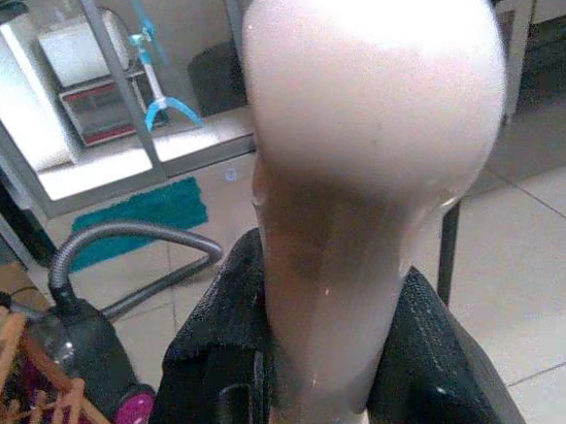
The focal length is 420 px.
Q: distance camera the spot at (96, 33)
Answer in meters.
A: 1.344 meters.
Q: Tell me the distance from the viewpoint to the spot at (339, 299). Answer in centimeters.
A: 5.5 centimeters.
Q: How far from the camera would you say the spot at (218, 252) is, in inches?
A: 41.3 inches.
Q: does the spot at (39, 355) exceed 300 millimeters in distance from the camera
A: Yep.
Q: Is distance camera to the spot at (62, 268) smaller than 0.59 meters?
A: Nope.
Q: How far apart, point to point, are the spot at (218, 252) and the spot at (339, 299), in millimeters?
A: 1011 millimeters.
